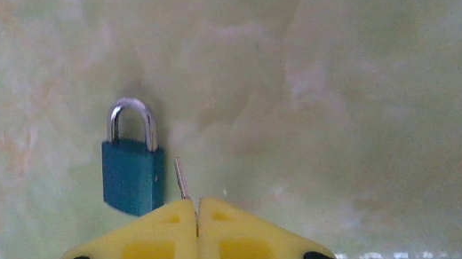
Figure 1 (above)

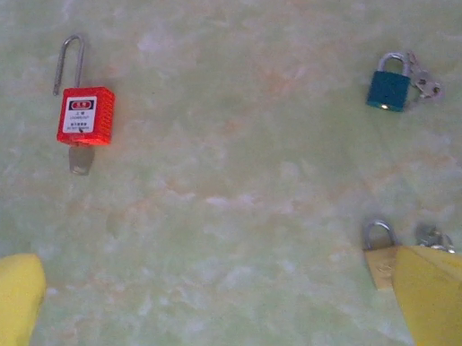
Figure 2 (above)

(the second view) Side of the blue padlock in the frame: right.
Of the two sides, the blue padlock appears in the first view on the left.
